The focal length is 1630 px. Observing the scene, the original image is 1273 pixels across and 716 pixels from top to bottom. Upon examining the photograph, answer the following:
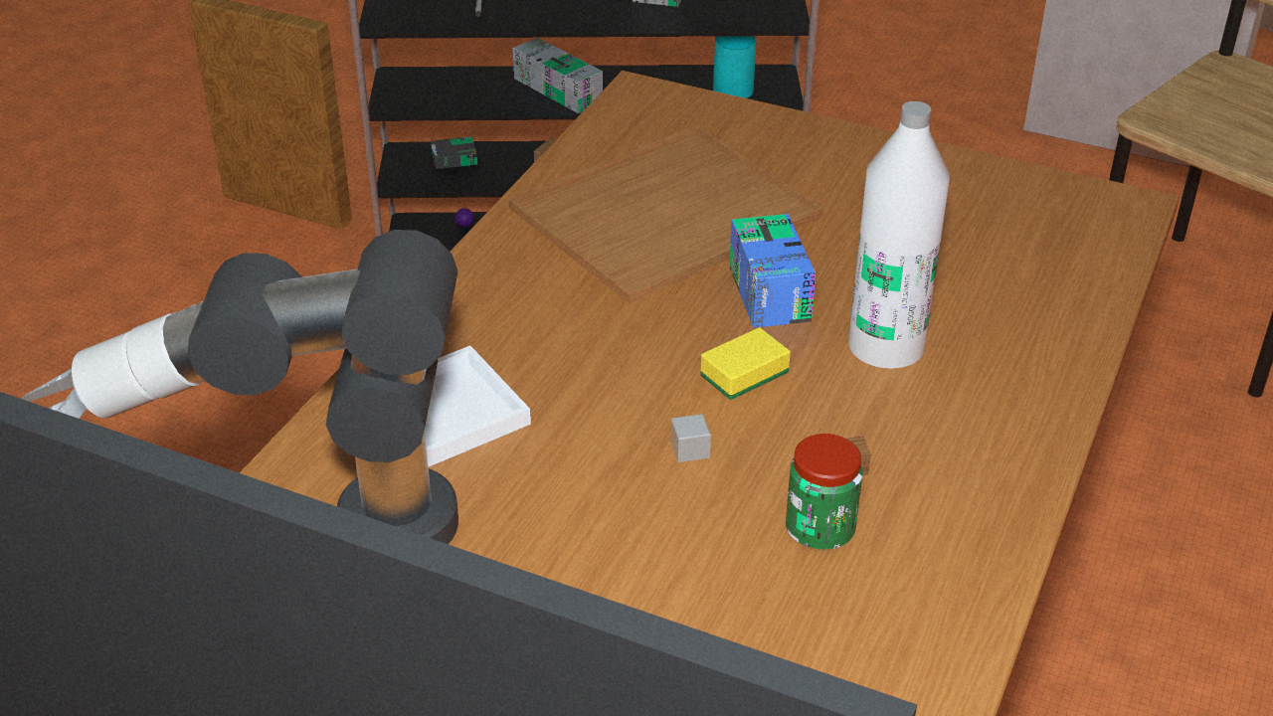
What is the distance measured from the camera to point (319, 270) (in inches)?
138.62

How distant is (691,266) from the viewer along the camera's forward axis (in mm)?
1981

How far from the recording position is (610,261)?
2.006m

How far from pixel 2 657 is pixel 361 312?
1.481ft

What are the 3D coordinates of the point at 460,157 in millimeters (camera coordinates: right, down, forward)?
(-375, -428, 3481)

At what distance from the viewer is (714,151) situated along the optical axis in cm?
220.8

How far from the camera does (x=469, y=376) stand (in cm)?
183.0

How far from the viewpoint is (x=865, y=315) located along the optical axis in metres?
1.821

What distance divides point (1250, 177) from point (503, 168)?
4.916 feet

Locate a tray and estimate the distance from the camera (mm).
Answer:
[468,407], 1789 mm

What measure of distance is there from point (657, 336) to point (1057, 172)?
0.646 m

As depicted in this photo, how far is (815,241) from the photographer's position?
204.7cm

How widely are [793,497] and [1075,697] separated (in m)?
1.223

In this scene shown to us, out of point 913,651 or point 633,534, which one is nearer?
point 913,651

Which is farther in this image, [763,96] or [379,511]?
[763,96]

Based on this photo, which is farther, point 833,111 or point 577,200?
point 833,111

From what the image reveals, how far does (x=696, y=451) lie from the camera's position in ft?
5.638

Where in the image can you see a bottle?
(899, 245)

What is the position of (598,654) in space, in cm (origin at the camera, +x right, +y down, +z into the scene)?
(-1.9, 14.6, 80.4)
